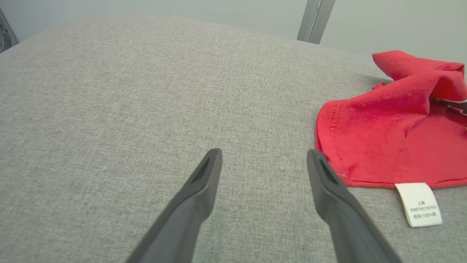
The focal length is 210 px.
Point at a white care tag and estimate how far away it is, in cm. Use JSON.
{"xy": [424, 215], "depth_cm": 14.6}
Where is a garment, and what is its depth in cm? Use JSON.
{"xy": [394, 139], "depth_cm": 17.9}
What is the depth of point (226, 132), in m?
0.17
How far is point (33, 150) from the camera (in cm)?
13.7
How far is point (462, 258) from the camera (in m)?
0.14
